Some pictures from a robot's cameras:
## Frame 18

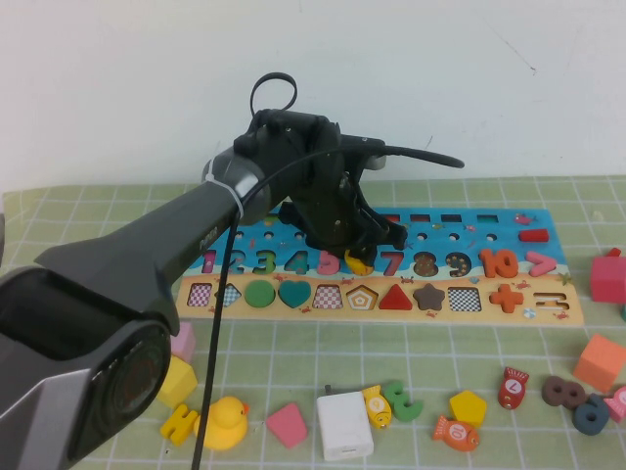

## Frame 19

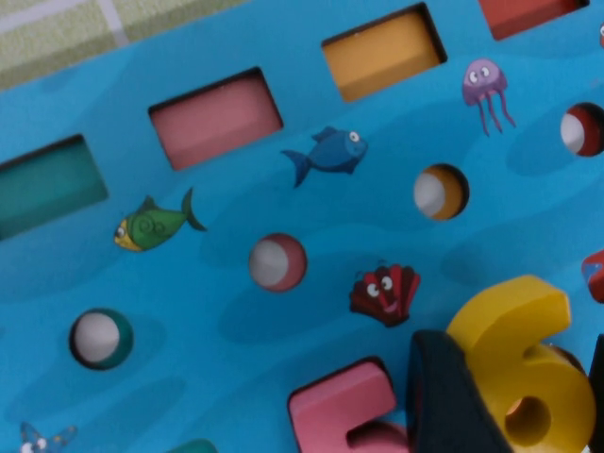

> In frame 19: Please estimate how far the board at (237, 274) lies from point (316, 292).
~0.6 in
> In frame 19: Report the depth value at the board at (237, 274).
~4.4 in
